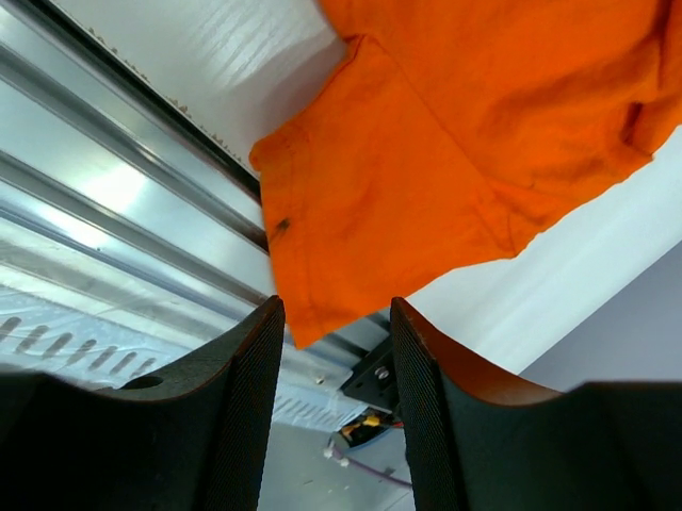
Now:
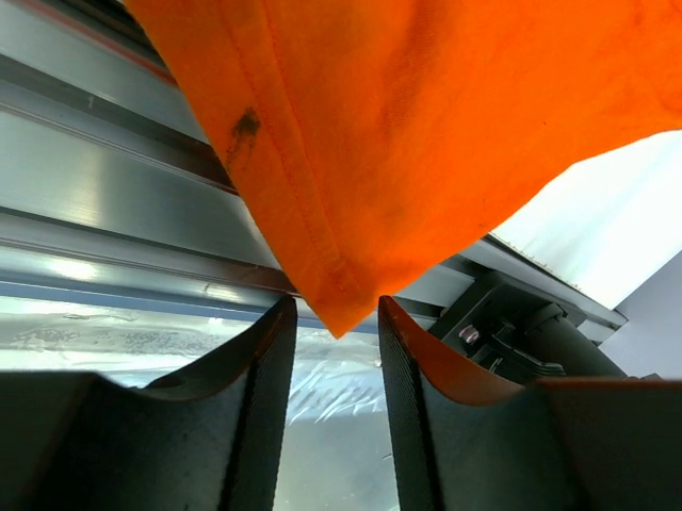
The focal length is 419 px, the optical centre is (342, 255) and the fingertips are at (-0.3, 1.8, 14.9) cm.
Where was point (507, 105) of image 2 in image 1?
[411, 232]
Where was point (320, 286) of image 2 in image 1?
[295, 313]
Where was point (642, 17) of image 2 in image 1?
[482, 200]
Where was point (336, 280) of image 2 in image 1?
[305, 310]
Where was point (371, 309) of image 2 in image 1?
[322, 334]
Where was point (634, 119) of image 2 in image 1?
[483, 249]
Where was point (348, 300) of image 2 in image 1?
[309, 325]
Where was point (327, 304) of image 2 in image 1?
[297, 325]
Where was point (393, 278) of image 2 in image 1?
[338, 318]
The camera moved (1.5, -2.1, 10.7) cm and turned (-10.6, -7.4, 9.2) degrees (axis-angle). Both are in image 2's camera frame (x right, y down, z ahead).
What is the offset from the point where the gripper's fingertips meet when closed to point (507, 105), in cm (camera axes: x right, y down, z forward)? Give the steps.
Match in image 1: (411, 232)
Lens distortion: small
Without the rotation = (411, 232) rotated by (10.6, 7.4, -9.2) degrees = (460, 135)
Shift in x = 460 − 507 = -47 px
Pixels from centre = 460 − 342 = 118 px
Depth = (focal length × move right − pixels from centre × move ahead) / shift = (419 × 1.5 − 118 × 10.7) / (-47) = (628.5 − 1262.6) / (-47) = -634.1 / (-47) = 13.5 cm
Right of the camera = (x − centre x) × depth / focal length = (507 − 342) × 13.5 / 419 = 5.3 cm
Down from the camera = (y − centre y) × depth / focal length = (105 − 255) × 13.5 / 419 = -4.8 cm
From the fingertips = (right, down, depth) − fingertips = (5.3, -4.8, 13.5) − (-0.3, 1.8, 14.9) = (5.6, -6.6, -1.4) cm
Between the fingers? no
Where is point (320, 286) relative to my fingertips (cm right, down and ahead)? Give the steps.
Match in image 1: (295, 313)
Lens distortion: small
Without the rotation = (295, 313) rotated by (10.6, 7.4, -9.2) degrees = (353, 238)
Shift in y = 238 − 286 = -48 px
Pixels from centre = 238 − 255 = -17 px
Depth = (focal length × move down − pixels from centre × move ahead) / shift = (419 × (-2.1) − (-17) × 10.7) / (-48) = (-879.9 − (-181.9)) / (-48) = -698 / (-48) = 14.5 cm
Right of the camera = (x − centre x) × depth / focal length = (320 − 342) × 14.5 / 419 = -0.8 cm
Down from the camera = (y − centre y) × depth / focal length = (286 − 255) × 14.5 / 419 = 1.1 cm
From the fingertips = (right, down, depth) − fingertips = (-0.8, 1.1, 14.5) − (-0.3, 1.8, 14.9) = (-0.5, -0.7, -0.4) cm
Between the fingers? yes
